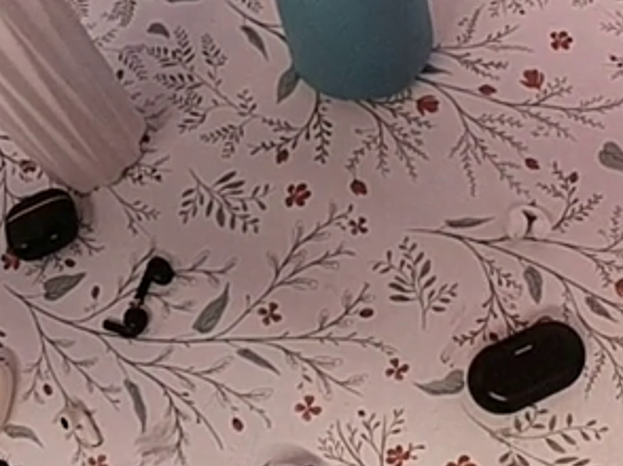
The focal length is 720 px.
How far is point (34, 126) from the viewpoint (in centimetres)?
41.0

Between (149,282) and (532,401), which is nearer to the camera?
(532,401)

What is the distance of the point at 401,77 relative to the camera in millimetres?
463

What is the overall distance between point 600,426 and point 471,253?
0.417ft

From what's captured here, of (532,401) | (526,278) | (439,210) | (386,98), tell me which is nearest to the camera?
(532,401)

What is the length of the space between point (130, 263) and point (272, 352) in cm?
11.5

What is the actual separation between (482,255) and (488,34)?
0.16 m

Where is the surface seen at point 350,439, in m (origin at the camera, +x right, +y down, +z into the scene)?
(0.022, 0.115, 0.392)

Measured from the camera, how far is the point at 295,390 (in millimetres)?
409

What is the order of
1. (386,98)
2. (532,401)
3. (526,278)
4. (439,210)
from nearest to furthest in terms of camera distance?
(532,401) → (526,278) → (439,210) → (386,98)

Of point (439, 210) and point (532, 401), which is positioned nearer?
point (532, 401)

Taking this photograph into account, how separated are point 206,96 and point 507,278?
24.4 cm

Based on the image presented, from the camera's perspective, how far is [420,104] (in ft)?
1.54

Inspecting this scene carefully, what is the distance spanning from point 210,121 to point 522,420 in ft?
0.93

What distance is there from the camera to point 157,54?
53.1 cm

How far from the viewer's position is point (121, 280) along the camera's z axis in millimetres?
458

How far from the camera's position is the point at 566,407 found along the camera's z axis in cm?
37.6

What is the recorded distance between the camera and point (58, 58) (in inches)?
15.15

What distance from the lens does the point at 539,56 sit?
1.537 ft

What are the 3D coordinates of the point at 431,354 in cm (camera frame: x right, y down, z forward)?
(6.8, 6.9, 40.3)

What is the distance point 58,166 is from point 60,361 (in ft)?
0.42

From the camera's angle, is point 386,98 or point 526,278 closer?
point 526,278

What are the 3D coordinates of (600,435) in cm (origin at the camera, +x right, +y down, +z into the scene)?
(15.9, 11.1, 36.6)
